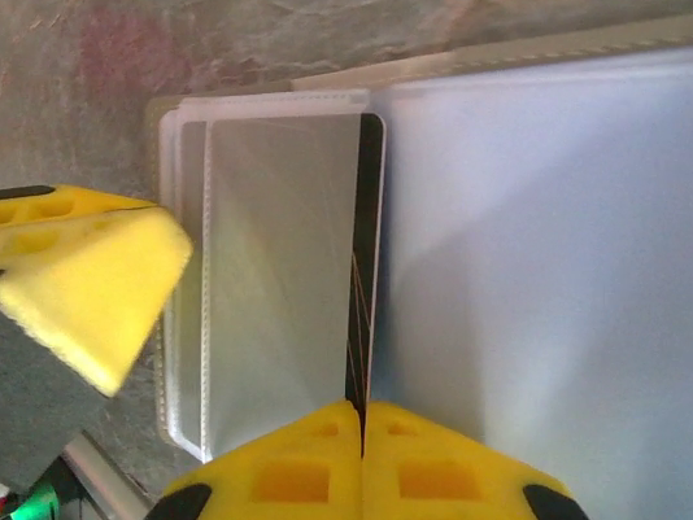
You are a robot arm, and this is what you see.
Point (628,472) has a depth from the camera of 0.075 meters.
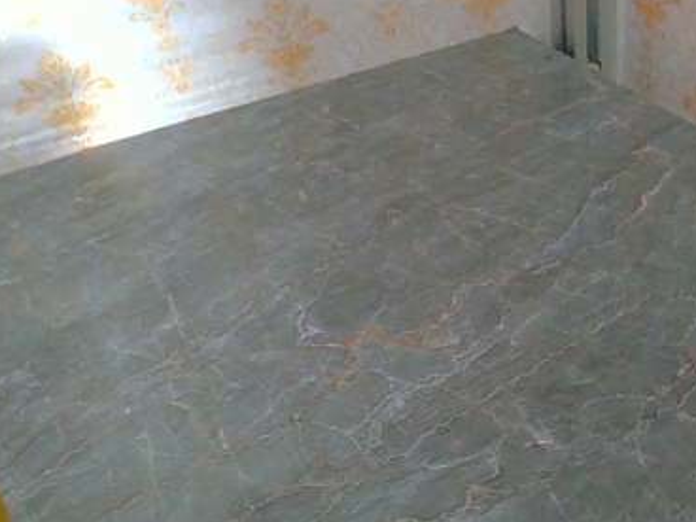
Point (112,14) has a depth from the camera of 0.448 meters.
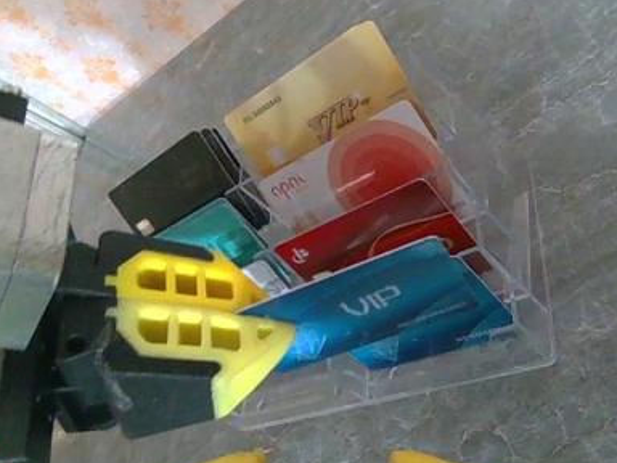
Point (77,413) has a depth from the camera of 0.214 meters.
